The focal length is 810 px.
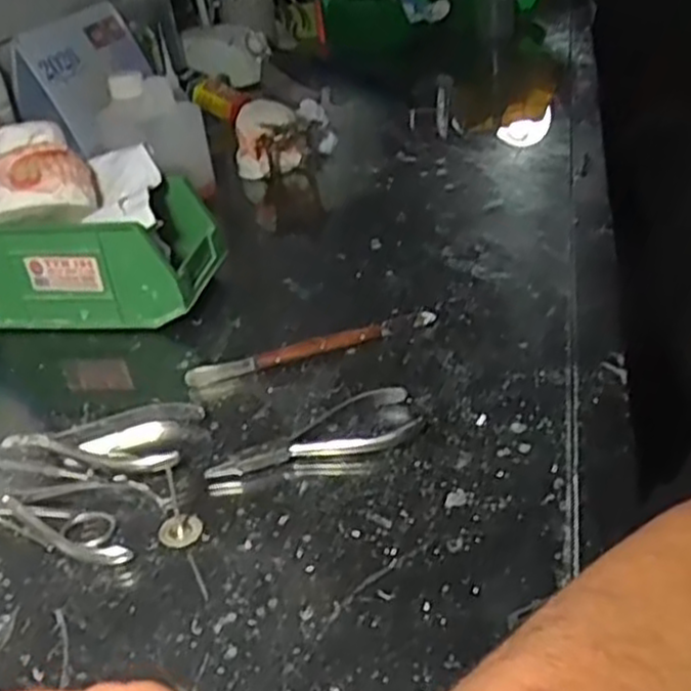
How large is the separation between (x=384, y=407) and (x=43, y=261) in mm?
289

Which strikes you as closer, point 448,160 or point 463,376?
point 463,376

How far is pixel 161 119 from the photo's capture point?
29.91 inches

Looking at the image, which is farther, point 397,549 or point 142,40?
point 142,40

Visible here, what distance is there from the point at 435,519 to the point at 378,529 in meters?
0.030

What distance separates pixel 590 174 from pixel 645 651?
57.4cm

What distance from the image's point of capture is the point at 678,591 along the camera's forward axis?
0.276 m

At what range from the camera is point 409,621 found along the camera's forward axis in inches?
14.14

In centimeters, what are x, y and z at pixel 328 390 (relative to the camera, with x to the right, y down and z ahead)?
(-1.1, 2.9, 51.3)

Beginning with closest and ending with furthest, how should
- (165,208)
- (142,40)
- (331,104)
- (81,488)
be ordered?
(81,488) < (165,208) < (142,40) < (331,104)

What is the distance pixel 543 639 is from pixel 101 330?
453 mm

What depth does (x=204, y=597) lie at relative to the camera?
38.4 centimetres

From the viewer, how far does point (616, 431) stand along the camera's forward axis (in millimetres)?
449

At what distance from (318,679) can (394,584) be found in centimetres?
5.8

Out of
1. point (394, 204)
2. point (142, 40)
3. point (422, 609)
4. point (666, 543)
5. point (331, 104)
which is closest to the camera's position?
point (666, 543)

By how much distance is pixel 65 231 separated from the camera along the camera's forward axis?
1.902ft

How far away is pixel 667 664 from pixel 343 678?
137mm

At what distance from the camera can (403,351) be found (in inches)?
21.40

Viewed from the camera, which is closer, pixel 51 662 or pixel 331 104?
pixel 51 662

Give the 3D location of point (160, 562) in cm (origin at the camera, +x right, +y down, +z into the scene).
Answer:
(-9.3, 10.9, 40.8)

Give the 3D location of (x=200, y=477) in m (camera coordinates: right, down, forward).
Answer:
(-0.082, 0.074, 0.456)

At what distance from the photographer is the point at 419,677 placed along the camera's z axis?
33.5 centimetres

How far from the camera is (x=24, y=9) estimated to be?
3.903ft
